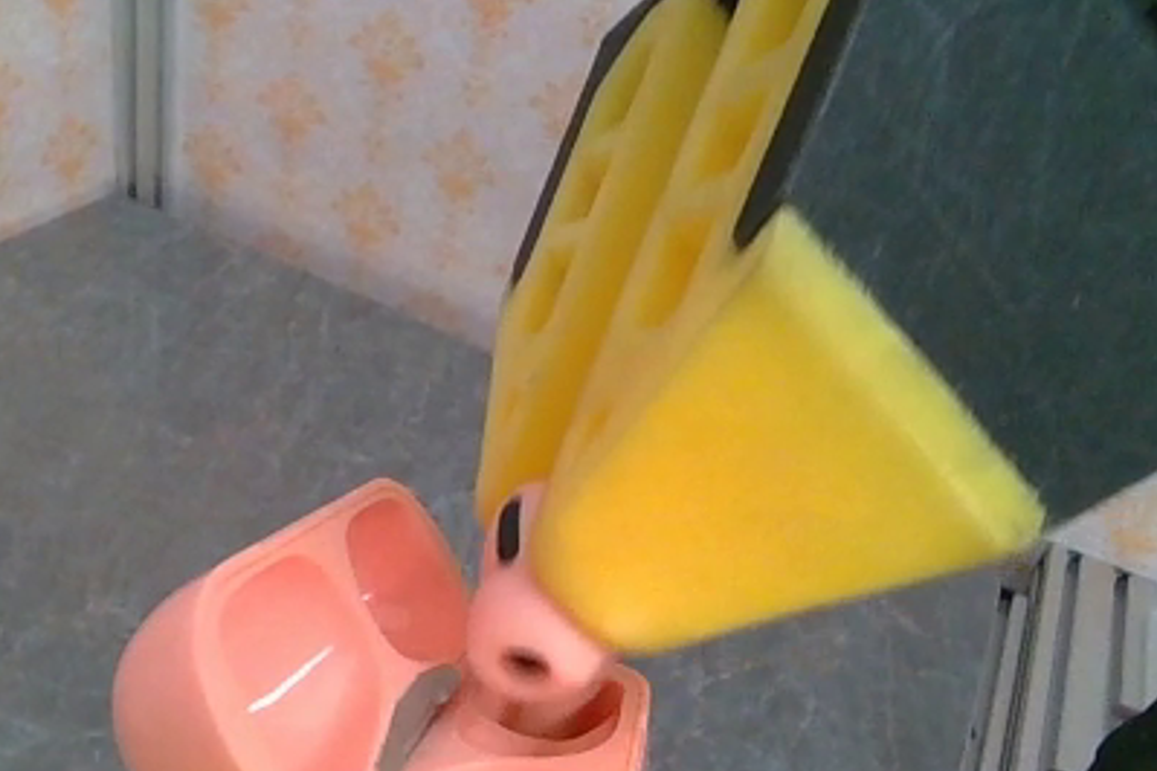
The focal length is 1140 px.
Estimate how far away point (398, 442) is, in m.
0.703
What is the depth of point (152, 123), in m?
0.884
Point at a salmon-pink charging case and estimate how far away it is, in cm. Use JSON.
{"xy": [259, 685], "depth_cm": 8.5}
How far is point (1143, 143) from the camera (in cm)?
8.5
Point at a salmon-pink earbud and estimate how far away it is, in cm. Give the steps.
Position in the image: (535, 656)
Edges: (488, 538), (565, 720)
Span in pixels = √((565 - 488)² + (720 - 538)²) = 198 px
Actual span ≈ 1.9 cm
Depth = focal length · actual span / span in pixels = 1140 · 1.9 / 198 = 10.9 cm
